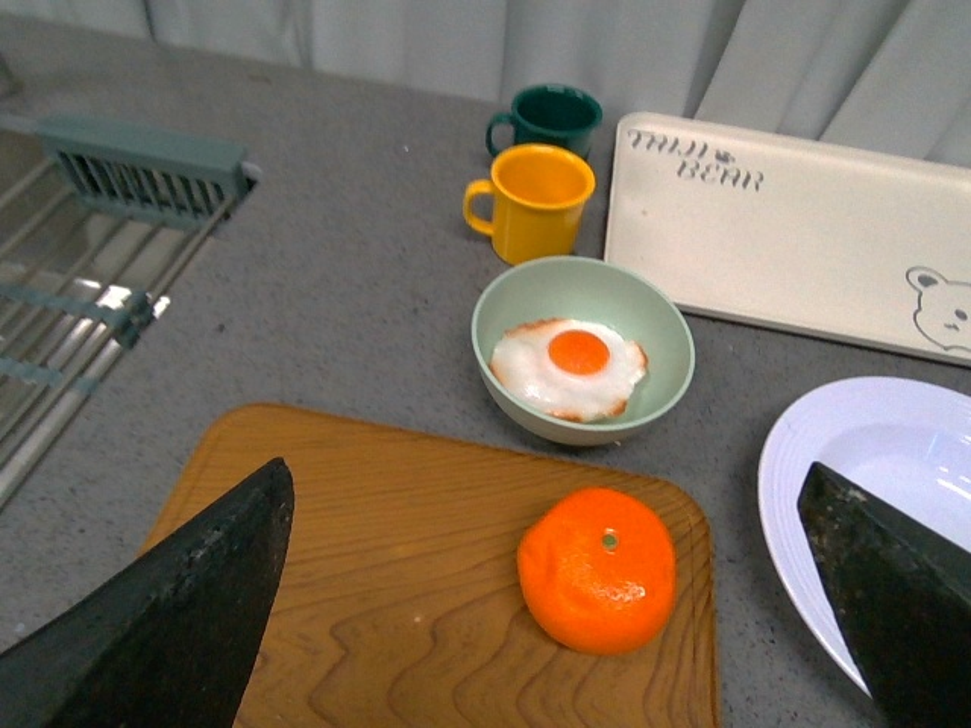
### In this picture, how far from the camera is the orange in cm? Answer in JSON.
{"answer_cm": 26.6}

### In the picture from the camera on the wrist, what's the up/down difference between the orange and the gripper's direction line in cm? Answer in JSON. Count down as positive.
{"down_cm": 14.0}

### How far left or right should I steer the arm to line up with the orange in cm? Answer in JSON. Positive means right.
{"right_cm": 3.9}

